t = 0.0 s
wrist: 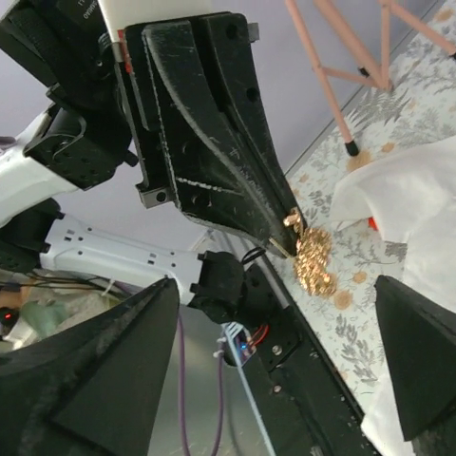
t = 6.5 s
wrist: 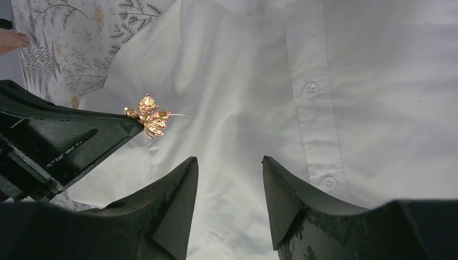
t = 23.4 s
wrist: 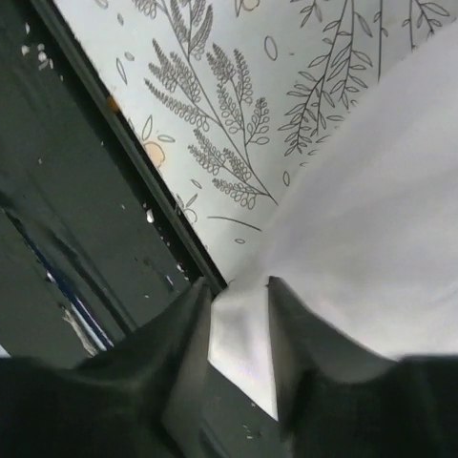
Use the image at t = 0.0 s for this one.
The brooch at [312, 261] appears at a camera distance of 175 mm.
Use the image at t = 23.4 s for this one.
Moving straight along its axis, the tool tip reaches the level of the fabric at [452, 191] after 24 mm.
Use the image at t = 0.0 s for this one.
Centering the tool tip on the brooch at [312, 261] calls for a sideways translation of 15 mm right.
